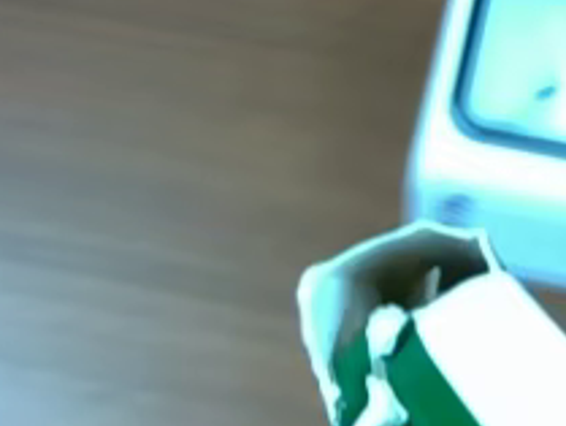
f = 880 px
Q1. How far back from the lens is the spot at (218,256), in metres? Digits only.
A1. 0.391

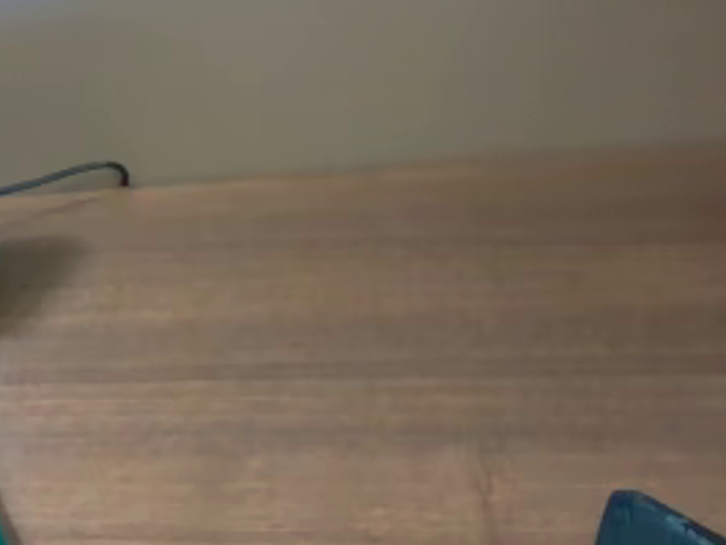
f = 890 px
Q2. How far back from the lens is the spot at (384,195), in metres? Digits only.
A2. 0.593

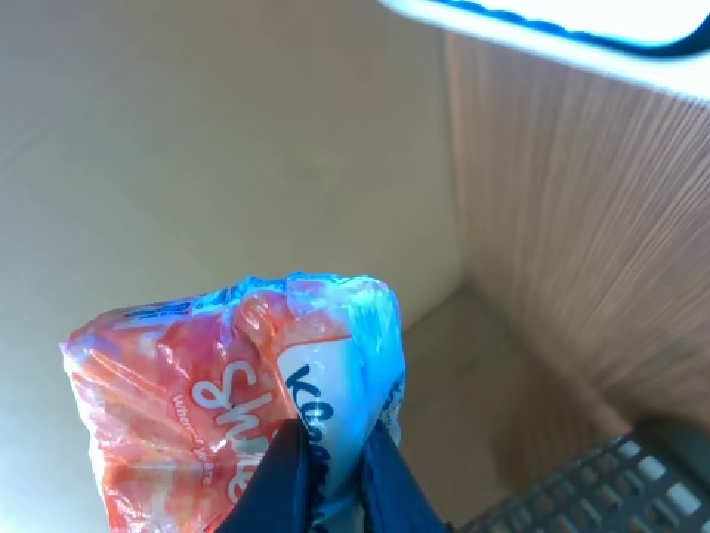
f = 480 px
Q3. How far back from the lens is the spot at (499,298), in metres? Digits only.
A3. 0.686

